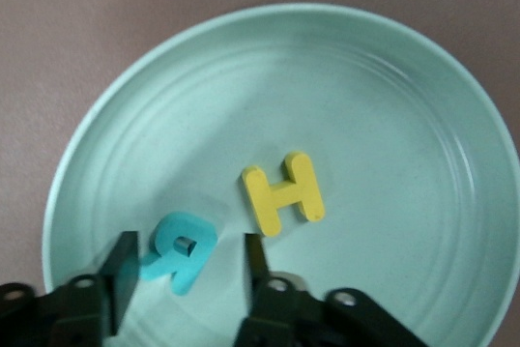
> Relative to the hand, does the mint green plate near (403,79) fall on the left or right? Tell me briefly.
My answer: right.
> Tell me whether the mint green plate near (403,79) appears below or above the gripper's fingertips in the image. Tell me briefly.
In the image, the mint green plate near (403,79) is above the gripper's fingertips.
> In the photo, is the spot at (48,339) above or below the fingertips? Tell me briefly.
In the photo, the spot at (48,339) is below the fingertips.
